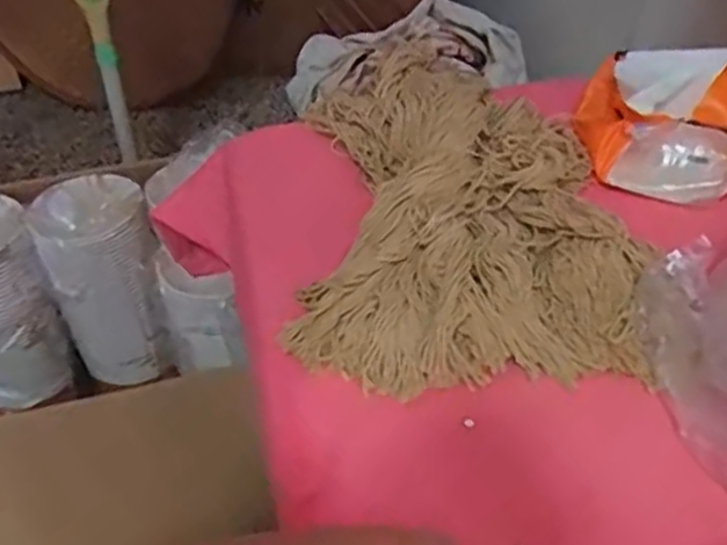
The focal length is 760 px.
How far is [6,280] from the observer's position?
108.5 cm

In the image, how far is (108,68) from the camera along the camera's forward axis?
5.352 feet

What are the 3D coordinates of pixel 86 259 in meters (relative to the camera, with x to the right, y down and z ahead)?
(-0.401, -0.019, 1.102)

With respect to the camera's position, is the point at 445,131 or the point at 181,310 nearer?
the point at 445,131

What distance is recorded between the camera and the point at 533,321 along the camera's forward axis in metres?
0.465

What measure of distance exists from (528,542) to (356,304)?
0.171m

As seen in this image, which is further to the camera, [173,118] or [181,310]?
[173,118]

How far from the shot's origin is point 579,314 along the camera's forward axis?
1.545ft

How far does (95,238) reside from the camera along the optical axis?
1.089 metres

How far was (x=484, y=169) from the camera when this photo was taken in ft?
1.776

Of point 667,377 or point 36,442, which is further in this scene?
point 36,442

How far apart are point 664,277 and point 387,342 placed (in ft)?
0.579

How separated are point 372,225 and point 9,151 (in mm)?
1882

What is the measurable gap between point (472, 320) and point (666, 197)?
0.234 m

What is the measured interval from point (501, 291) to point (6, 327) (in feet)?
2.992

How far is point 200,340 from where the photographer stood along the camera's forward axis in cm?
100.5

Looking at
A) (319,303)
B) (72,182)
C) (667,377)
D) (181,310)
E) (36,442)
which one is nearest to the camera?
(667,377)

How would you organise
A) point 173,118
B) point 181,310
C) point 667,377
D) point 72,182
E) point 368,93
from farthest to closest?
1. point 173,118
2. point 72,182
3. point 181,310
4. point 368,93
5. point 667,377

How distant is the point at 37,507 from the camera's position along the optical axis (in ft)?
2.954

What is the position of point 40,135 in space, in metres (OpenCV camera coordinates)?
(-0.922, -0.392, 2.171)

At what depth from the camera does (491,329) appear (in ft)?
1.477

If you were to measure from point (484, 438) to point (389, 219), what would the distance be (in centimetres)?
15.7

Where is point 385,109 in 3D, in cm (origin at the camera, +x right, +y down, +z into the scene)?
(1.8, -13.3, 61.8)
